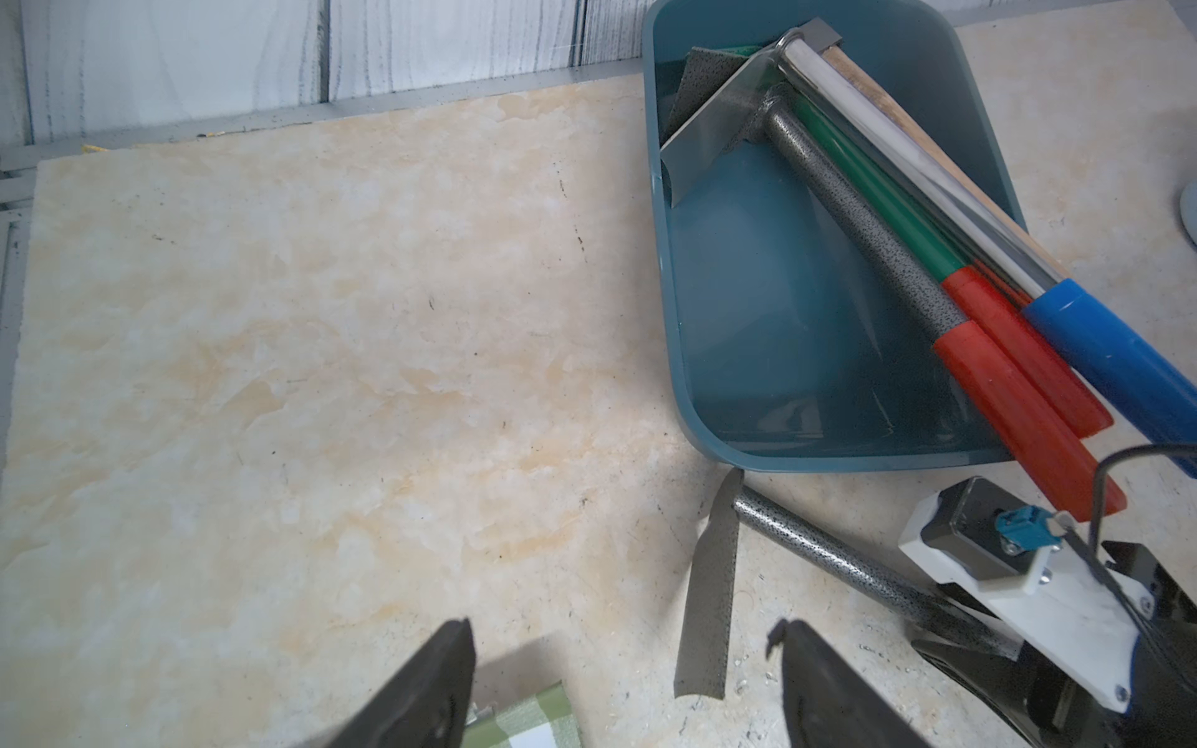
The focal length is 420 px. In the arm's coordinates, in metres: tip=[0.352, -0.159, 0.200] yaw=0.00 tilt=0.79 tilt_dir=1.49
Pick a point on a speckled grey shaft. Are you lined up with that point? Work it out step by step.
Speckled grey shaft: pixel (904, 273)
Spot straight below the gripper: (591, 575)
Offset right in the image ≈ 0.187 m
Offset up in the image ≈ 0.164 m
Image right, in the arm's axes = (cos(yaw), sin(yaw)) = (cos(0.00), sin(0.00)) = (1.000, 0.000)
Image up, in the arm's axes = (-sin(yaw), cos(yaw)) = (0.000, 1.000)
Move = offset right × image right + offset up × image up = 0.187 × (1.000, 0.000) + 0.164 × (0.000, 1.000) = (0.187, 0.164) m
Target = tip + move = (0.352, -0.159) + (0.187, 0.164) = (0.539, 0.005) m
Length of the move = √(0.187² + 0.164²) = 0.249 m
Lined up (within 0.02 m)? 0.249 ≥ 0.02, so no
